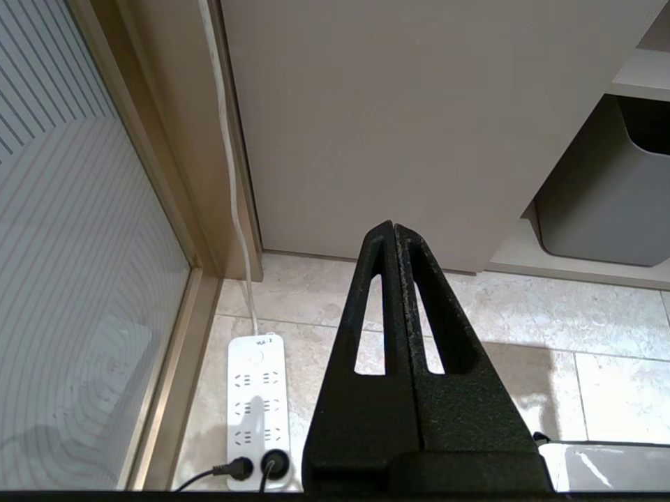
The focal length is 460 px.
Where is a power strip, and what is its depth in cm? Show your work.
Pixel: (256, 353)
Edge pixels: (227, 411), (287, 411)
Apparent span = 287 - 227 = 60 px
True span: about 9.2 cm
Depth = focal length * true span / apparent span = 460 * 9.2 / 60 = 70.5 cm
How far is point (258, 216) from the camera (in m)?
0.738
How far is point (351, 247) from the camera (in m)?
0.801
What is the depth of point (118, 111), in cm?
41.7
